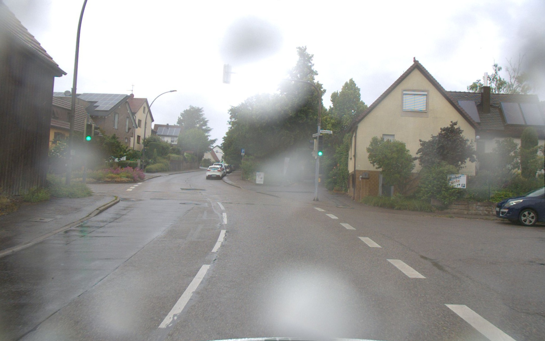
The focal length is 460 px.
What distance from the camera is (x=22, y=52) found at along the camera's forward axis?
578 inches

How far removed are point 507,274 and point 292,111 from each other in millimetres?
36234

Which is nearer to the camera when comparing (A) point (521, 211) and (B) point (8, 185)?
(B) point (8, 185)

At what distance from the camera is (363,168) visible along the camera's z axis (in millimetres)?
26758

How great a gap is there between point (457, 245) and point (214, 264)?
5.90m

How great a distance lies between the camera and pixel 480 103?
32678 mm

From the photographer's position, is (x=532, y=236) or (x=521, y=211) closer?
(x=532, y=236)

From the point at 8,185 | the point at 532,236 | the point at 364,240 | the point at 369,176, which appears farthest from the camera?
the point at 369,176

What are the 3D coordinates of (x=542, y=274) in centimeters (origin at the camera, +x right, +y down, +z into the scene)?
(423, 162, 731)

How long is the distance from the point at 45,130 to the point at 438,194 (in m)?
17.0

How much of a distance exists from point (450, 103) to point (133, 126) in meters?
56.3

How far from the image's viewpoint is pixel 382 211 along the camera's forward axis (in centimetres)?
2076

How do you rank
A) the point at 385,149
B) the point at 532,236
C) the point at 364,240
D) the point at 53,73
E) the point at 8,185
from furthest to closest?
the point at 385,149 → the point at 53,73 → the point at 8,185 → the point at 532,236 → the point at 364,240

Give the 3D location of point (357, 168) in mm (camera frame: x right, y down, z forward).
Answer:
(4716, 63, 26794)

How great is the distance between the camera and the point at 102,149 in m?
48.9

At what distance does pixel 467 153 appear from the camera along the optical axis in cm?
2287

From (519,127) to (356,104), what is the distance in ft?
102

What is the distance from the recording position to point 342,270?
7275 millimetres

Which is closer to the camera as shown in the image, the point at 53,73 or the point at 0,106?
the point at 0,106

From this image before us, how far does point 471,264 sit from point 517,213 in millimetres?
11086

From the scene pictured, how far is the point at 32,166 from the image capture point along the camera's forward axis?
16.1 m

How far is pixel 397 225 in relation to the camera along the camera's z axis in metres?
14.4

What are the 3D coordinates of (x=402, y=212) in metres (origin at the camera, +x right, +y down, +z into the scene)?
(5.71, 1.92, 20.75)
